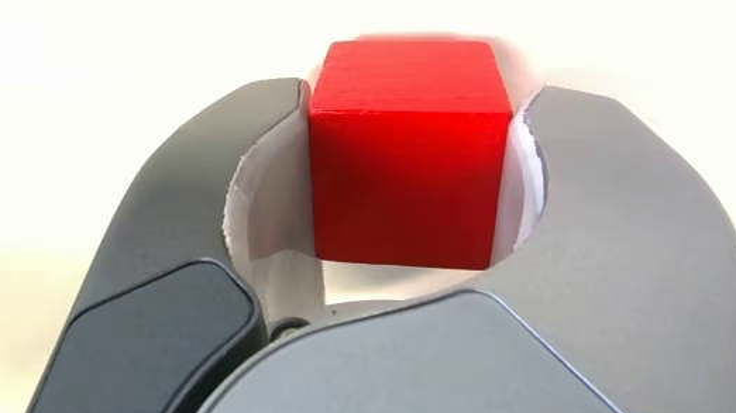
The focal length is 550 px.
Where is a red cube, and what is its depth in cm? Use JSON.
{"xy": [409, 114], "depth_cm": 10.5}
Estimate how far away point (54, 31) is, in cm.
17.0
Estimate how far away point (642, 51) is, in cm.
13.8
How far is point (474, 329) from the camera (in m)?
0.06
